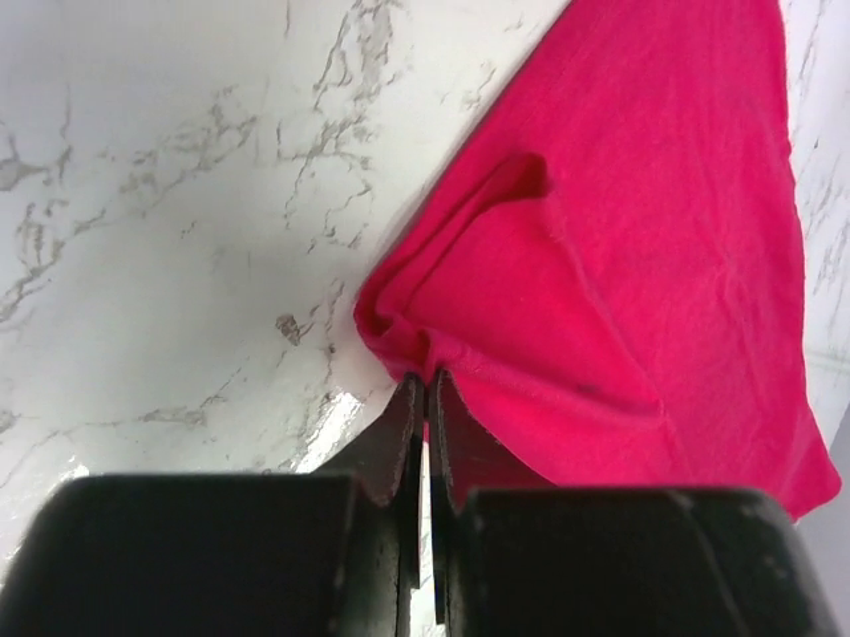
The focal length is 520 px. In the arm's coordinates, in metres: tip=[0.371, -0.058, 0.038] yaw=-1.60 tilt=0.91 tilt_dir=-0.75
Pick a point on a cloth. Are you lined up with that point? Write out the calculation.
Cloth: pixel (598, 268)
Where the gripper would land if lowered vertically: (368, 360)
Error right in the image ≈ 0.126 m
Error up in the image ≈ 0.019 m
Image right, in the arm's axes = (cos(yaw), sin(yaw)) = (cos(-1.60), sin(-1.60)) = (-0.029, -1.000)
Image up, in the arm's axes = (-sin(yaw), cos(yaw)) = (1.000, -0.029)
Move = error right * image right + error up * image up = 0.126 * (-0.029, -1.000) + 0.019 * (1.000, -0.029) = (0.015, -0.127) m
Target = tip + move = (0.371, -0.058) + (0.015, -0.127) = (0.386, -0.185) m
Length of the move = sqrt(0.015^2 + (-0.127)^2) = 0.128 m
Lined up (within 0.02 m)? 0.128 >= 0.02, so no
